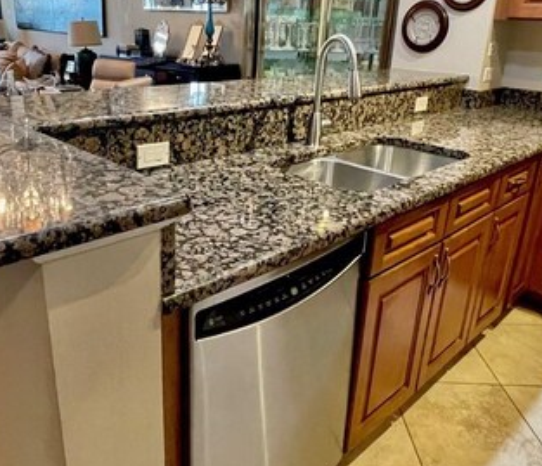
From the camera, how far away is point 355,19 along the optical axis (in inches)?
129

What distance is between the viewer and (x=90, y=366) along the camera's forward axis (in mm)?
782

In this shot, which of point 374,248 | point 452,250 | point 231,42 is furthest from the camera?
point 231,42

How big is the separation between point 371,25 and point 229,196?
93.8 inches

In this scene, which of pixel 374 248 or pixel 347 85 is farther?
pixel 347 85

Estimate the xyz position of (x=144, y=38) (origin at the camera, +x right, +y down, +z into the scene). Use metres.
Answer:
(-1.27, -2.01, 5.10)

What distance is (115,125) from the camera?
1.31 meters

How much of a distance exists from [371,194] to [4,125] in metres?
0.90

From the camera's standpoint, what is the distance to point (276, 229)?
110 centimetres

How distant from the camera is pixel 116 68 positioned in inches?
178

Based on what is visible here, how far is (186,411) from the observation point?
1.01 meters

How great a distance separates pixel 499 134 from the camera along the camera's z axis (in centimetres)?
211

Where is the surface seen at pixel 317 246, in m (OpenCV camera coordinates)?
(0.11, 0.03, 1.07)

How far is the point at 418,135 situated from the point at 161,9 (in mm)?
3856

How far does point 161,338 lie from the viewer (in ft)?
2.92

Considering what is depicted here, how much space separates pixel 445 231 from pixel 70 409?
1205 millimetres

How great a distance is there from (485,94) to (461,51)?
0.29 m

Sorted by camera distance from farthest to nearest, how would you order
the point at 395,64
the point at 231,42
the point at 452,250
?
the point at 231,42 → the point at 395,64 → the point at 452,250

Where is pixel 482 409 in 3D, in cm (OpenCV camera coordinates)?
(82, 67, 191)

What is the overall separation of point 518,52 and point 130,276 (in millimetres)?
2763

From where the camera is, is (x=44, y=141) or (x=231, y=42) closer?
(x=44, y=141)

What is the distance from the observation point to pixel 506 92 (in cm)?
277

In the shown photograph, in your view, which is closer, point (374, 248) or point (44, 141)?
point (44, 141)
